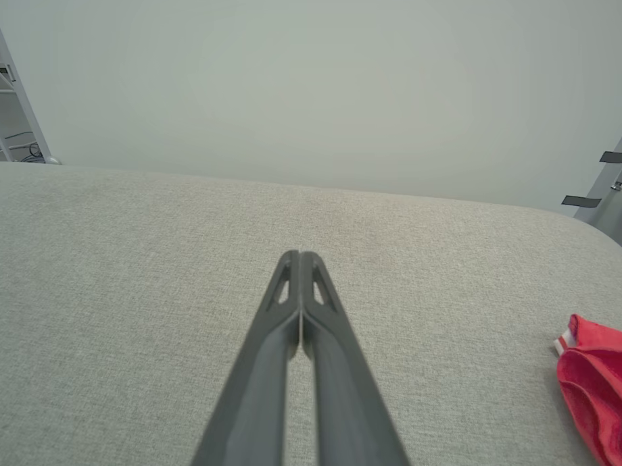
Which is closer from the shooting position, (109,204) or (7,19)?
(109,204)

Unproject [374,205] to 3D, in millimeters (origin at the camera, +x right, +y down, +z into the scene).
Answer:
(82, -36, 440)

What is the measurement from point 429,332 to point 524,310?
0.322 ft

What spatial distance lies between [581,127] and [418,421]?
600mm

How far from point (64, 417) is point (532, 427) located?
11.97 inches

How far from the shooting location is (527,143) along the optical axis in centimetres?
60.1

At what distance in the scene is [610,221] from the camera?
1338 mm

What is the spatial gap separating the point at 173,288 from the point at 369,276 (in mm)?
178

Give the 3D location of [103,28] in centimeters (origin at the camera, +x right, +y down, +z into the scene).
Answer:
(-38.4, -37.9, 57.5)

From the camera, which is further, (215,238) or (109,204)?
(109,204)

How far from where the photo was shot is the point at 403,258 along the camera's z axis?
0.34m

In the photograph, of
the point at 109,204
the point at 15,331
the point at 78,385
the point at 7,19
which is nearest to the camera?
the point at 78,385

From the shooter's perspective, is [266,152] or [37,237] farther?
[266,152]

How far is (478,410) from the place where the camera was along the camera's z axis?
228mm

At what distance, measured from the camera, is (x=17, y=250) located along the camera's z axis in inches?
12.22

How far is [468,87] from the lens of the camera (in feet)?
1.83

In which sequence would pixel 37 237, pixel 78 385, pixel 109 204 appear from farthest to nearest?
1. pixel 109 204
2. pixel 37 237
3. pixel 78 385

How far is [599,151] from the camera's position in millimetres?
593

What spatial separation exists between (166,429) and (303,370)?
9.6 cm

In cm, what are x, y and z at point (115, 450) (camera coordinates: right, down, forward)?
(-11.7, 13.2, 19.0)

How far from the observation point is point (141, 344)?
242mm

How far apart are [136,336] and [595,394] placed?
314 mm

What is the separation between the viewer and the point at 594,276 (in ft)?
1.17
